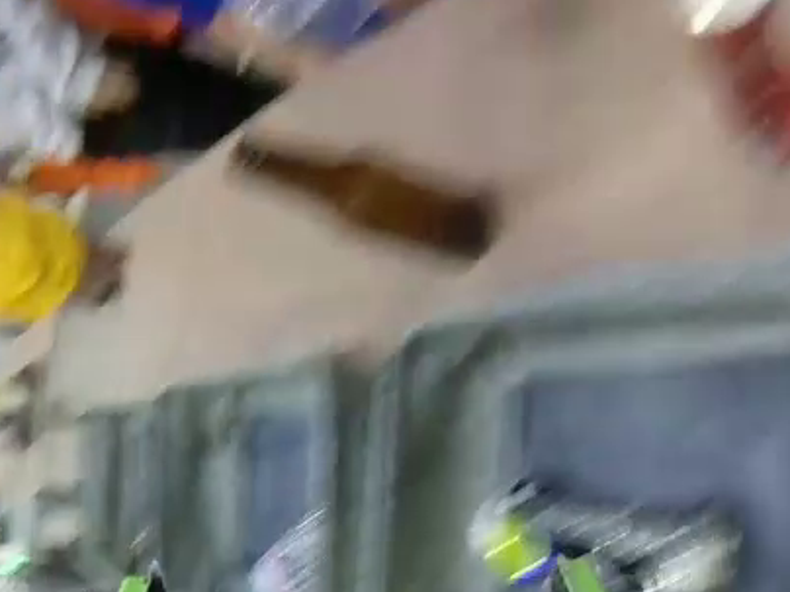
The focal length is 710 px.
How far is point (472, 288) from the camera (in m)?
0.500
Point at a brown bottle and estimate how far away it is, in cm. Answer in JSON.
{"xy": [384, 200], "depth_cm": 43.2}
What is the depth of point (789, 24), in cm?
29.8
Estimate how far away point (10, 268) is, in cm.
221.2
